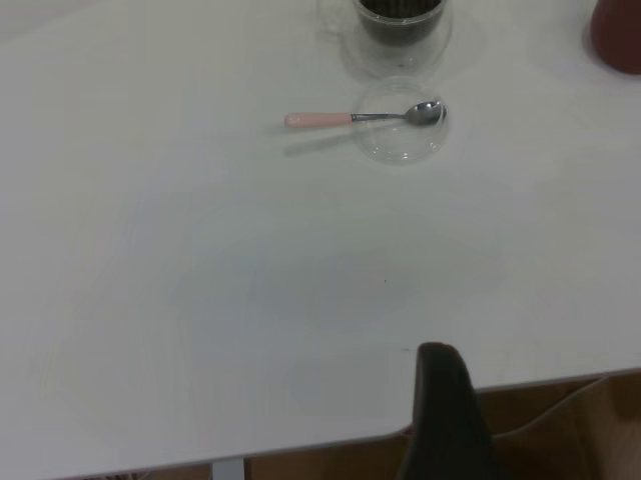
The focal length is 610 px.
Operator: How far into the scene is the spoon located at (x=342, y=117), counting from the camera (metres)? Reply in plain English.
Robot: The spoon located at (x=342, y=117) has a depth from the camera of 0.556 meters.
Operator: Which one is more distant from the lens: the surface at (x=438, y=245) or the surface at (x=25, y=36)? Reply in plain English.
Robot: Between the surface at (x=438, y=245) and the surface at (x=25, y=36), the object deeper in the scene is the surface at (x=25, y=36).
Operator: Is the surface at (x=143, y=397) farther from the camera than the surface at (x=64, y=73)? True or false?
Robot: false
